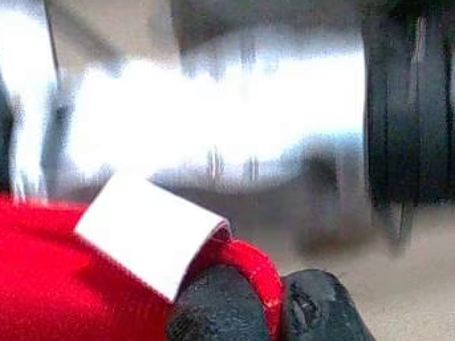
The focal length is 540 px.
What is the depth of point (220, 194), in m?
0.171
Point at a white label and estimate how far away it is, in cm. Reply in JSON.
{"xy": [150, 230], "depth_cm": 9.3}
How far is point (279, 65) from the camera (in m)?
0.169
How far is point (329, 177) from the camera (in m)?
0.167
